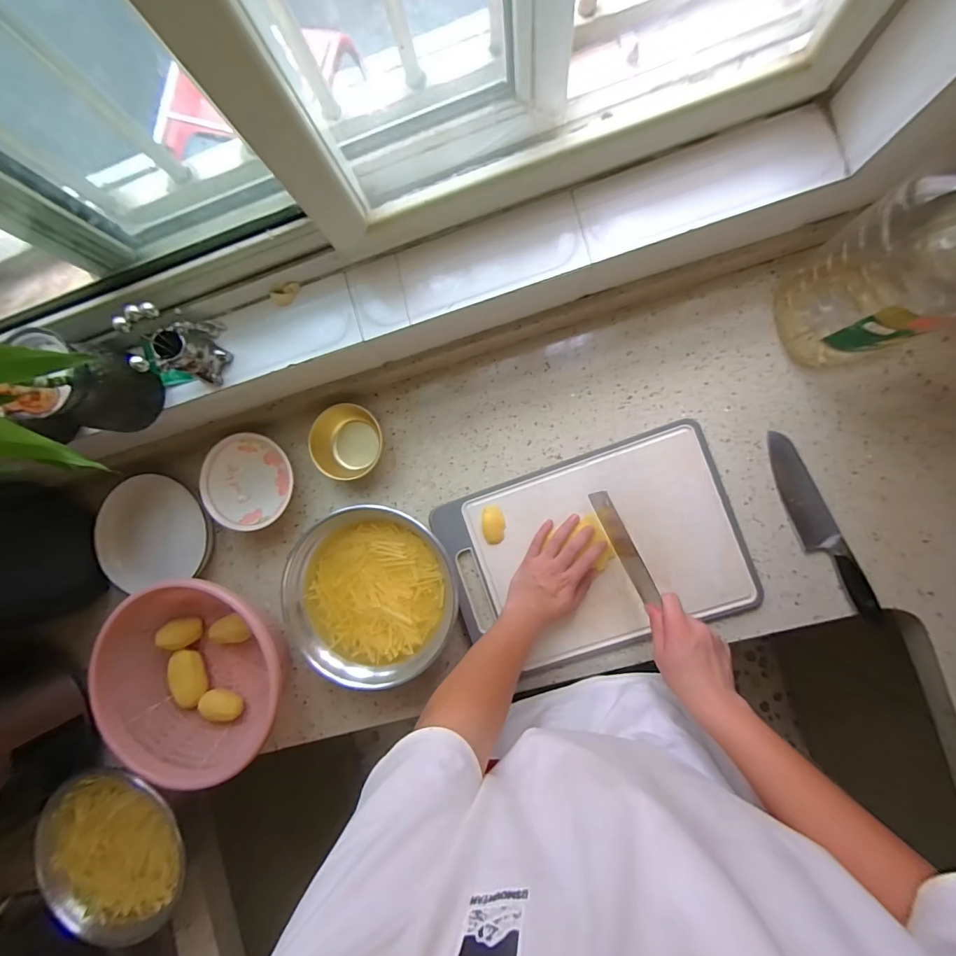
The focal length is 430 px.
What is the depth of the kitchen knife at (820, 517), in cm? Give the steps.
Edge pixels: (768, 432), (869, 620)
Physical span across the line of sight: about 29.9 cm
Span in the image = sqrt((869 - 768)^2 + (620 - 432)^2) = 213 px
Distance from the camera = focal length * physical span / span in the image = 430 * 29.9 / 213 = 60.4 cm
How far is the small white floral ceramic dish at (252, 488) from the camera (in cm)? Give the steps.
Edge pixels: (245, 432), (245, 533)
Physical span across the line of sight: about 16.3 cm
Span in the image = 533 - 432 = 101 px
Distance from the camera = focal length * physical span / span in the image = 430 * 16.3 / 101 = 69.4 cm
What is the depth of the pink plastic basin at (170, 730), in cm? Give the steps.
Edge pixels: (188, 579), (188, 791)
Physical span across the line of sight: about 32.4 cm
Span in the image = 791 - 579 = 212 px
Distance from the camera = focal length * physical span / span in the image = 430 * 32.4 / 212 = 65.7 cm
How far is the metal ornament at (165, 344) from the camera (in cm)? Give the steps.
Edge pixels: (112, 324), (233, 359)
Physical span across the line of sight: about 15.4 cm
Span in the image = sqrt((233 - 112)^2 + (359 - 324)^2) = 126 px
Distance from the camera = focal length * physical span / span in the image = 430 * 15.4 / 126 = 52.6 cm
